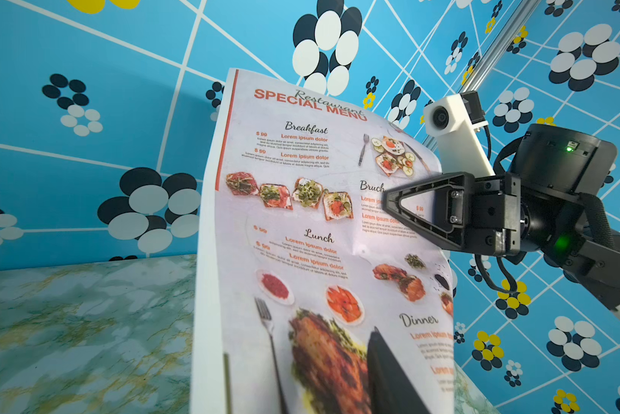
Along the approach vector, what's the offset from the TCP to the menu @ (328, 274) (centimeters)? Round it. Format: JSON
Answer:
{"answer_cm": 6}
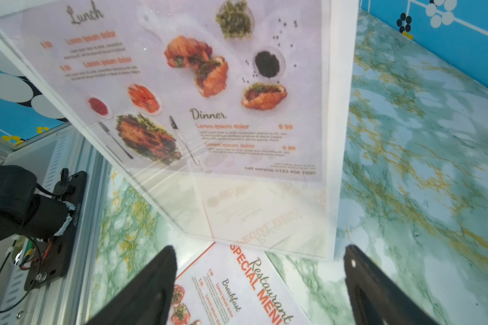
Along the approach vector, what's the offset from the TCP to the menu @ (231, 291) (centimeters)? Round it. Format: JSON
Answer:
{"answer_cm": 10}
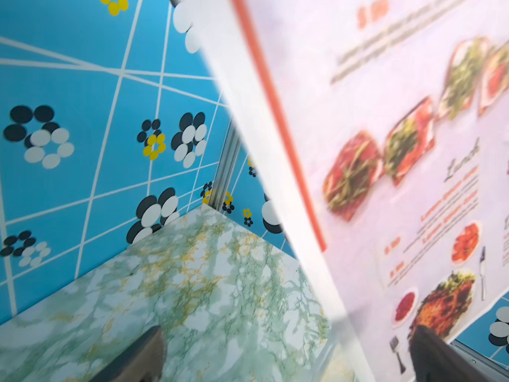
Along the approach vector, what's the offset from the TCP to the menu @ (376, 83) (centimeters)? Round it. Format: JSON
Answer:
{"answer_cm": 2}
